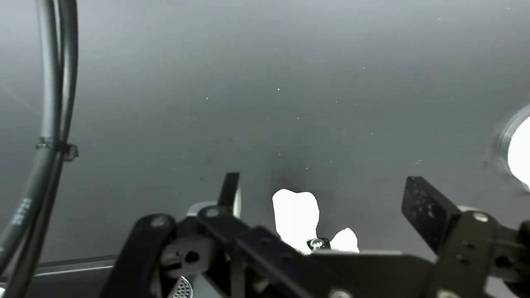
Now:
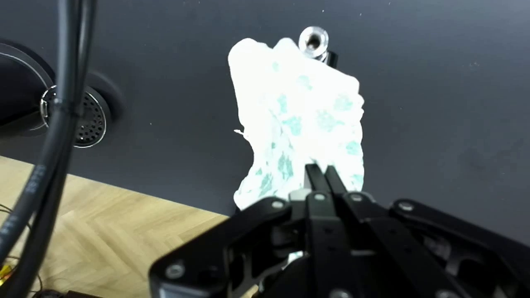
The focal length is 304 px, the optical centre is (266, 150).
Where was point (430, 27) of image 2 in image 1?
[379, 151]
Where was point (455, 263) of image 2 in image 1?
on the gripper
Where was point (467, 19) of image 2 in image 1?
[400, 138]
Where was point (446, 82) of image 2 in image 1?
[407, 177]
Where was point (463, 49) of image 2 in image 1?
[408, 155]
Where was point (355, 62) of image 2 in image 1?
[340, 187]
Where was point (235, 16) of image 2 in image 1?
[253, 190]
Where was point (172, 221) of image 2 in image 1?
out of view
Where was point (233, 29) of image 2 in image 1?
[254, 198]
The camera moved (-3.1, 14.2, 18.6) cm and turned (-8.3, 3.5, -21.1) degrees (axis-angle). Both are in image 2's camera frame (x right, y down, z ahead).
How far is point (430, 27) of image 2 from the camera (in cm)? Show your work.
Same point in image 1: (379, 151)
Lens distortion: small
With the camera's turn undone = (379, 151) rotated by (8.3, -3.5, 21.1) degrees = (359, 145)
Shift in y = 145 - 27 = 118 px
Pixels from centre = 145 - 150 = -5 px
Depth = (focal length * move down - pixels from centre * move ahead) / shift = (304 * 14.2 - (-5) * 18.6) / 118 = (4316.8 - (-93)) / 118 = 4409.8 / 118 = 37.4 cm
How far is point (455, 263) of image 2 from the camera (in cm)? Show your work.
Same point in image 1: it moves with the camera, so can't triangulate
Depth by eye ~ 10.4 cm
